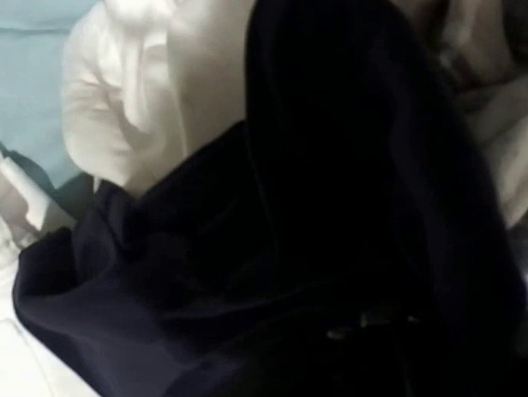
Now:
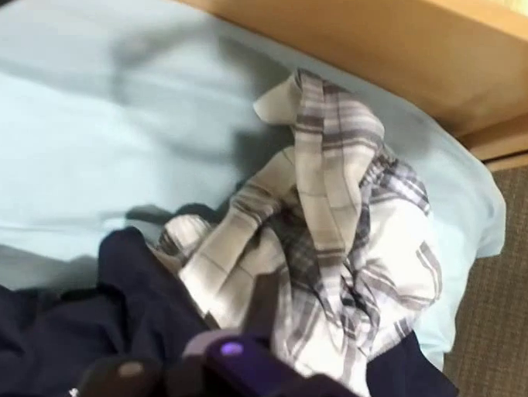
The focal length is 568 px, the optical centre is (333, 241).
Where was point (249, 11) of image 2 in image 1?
out of view
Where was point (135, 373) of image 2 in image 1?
on the gripper
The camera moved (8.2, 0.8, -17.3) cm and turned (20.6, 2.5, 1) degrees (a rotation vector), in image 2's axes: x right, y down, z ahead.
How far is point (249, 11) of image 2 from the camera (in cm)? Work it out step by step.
Match in image 1: out of view, so can't triangulate
Estimated depth ≈ 45.3 cm
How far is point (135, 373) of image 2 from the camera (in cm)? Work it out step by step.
Match in image 1: it moves with the camera, so can't triangulate
Estimated depth ≈ 10.6 cm
